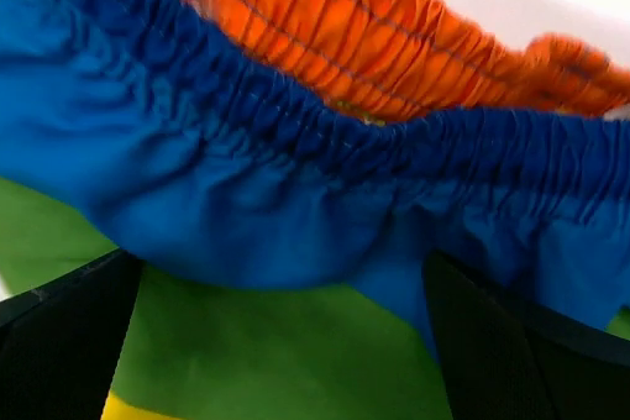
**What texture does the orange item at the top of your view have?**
Gathered and ruffled, with stitched lines

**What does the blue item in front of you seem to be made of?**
It seems to be made of soft fabric with an elasticated edge.

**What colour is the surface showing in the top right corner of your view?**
Whitish

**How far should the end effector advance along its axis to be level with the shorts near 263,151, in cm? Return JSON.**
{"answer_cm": 1.2}

